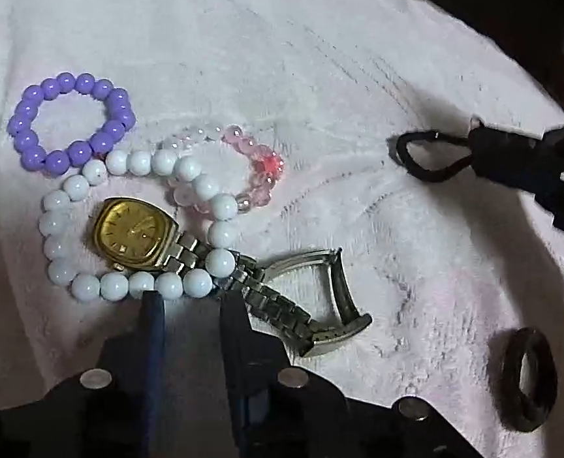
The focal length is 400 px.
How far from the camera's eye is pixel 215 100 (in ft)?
0.60

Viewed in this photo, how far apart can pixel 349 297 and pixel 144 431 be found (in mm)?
93

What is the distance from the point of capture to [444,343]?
0.494ft

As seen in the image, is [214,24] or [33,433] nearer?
[33,433]

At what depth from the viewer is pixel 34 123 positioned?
136 millimetres

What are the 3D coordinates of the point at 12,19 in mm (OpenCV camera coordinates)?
(-160, -130, 181)

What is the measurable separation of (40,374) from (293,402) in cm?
7.3

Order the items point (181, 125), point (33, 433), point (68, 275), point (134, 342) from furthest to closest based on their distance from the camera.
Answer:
point (181, 125), point (68, 275), point (134, 342), point (33, 433)

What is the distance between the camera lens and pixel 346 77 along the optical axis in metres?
0.24

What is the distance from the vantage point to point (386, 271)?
6.25 inches

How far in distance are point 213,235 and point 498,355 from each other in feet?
0.45

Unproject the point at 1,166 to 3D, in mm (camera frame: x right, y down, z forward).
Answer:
(-106, -23, 124)

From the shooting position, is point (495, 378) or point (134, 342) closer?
point (134, 342)

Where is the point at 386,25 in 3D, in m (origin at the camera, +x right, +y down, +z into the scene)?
(0.109, -0.187, 0.338)

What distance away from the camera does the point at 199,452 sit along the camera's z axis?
10.0 centimetres

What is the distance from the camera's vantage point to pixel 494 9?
78.0 centimetres

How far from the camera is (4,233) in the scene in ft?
0.37

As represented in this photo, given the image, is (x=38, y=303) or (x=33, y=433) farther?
(x=38, y=303)

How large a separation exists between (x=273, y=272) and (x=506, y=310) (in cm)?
12.4

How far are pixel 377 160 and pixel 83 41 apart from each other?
0.561 ft

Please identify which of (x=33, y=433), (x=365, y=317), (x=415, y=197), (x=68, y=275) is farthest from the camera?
(x=415, y=197)

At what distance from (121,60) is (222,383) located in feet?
0.54

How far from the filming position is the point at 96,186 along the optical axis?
0.13m
